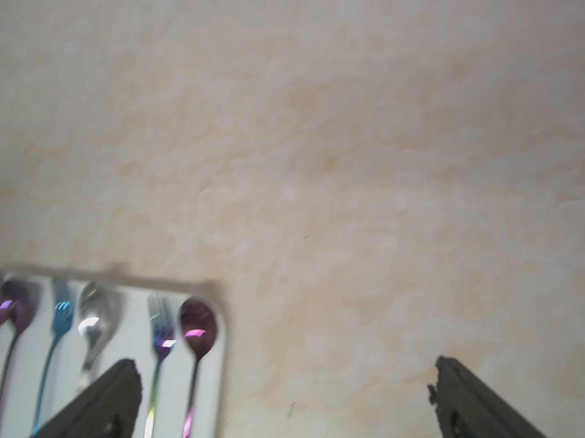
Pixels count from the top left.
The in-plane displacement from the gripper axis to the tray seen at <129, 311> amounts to 17 cm left and 15 cm down.
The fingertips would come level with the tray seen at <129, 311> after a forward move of 15 cm.
